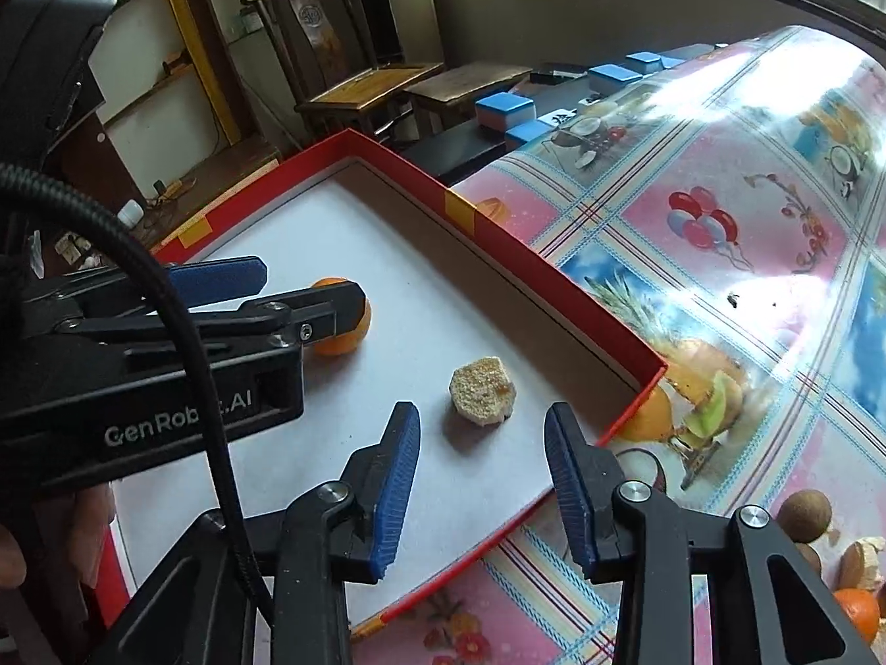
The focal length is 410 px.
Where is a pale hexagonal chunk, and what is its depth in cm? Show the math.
Pixel: (481, 387)
Edges: (470, 363), (496, 423)
Size in pixels = sqrt((496 - 470)^2 + (423 - 363)^2) = 65 px
Actual size: about 2.5 cm
Distance = focal length * actual size / size in pixels = 410 * 2.5 / 65 = 15.8 cm
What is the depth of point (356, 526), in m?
0.071
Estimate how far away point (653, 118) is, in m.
0.231
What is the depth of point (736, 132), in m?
0.214
